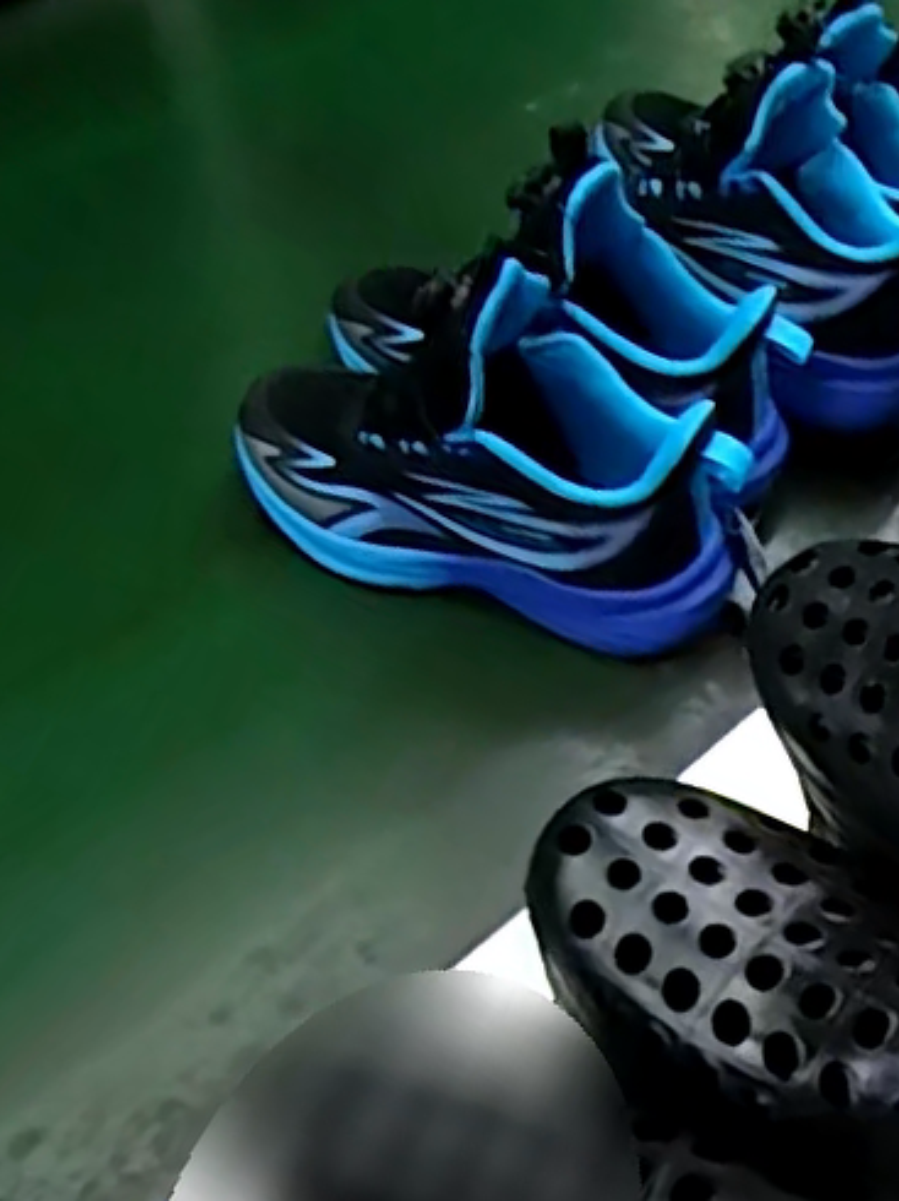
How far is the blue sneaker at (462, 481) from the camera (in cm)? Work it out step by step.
Edges: (233, 451), (750, 451)
Actual size parallel to the image plane ≈ 22.2 cm
Size in pixels = 750 - 233 = 517 px
Focal length ≈ 1360 px
Depth = focal length × actual size / size in pixels = 1360 × 22.2 / 517 = 58.4 cm
